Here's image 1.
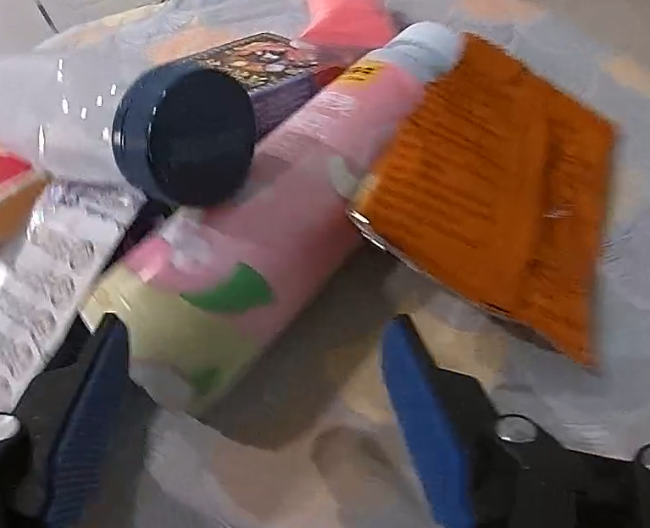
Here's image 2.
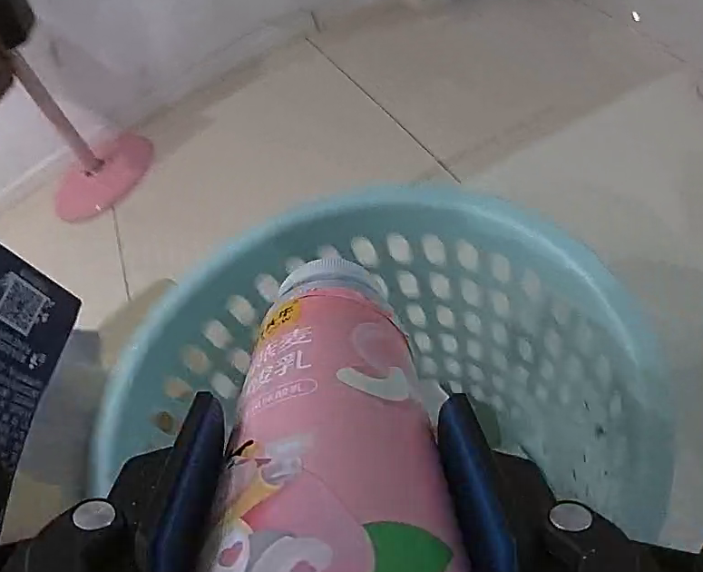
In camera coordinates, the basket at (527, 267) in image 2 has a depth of 10.6 inches.
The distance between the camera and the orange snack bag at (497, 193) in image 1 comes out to 6.1 inches.
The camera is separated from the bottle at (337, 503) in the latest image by 3.2 inches.
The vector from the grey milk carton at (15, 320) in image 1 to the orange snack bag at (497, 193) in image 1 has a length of 6.5 inches.
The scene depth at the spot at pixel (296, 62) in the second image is 67.3 inches.
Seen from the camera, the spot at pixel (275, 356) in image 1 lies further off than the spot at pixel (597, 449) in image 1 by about 1.6 inches.
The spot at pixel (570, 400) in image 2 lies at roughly 11.5 inches from the camera.
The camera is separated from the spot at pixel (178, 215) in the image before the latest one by 5.8 inches.
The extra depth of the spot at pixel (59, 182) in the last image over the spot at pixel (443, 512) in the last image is 63.9 inches.
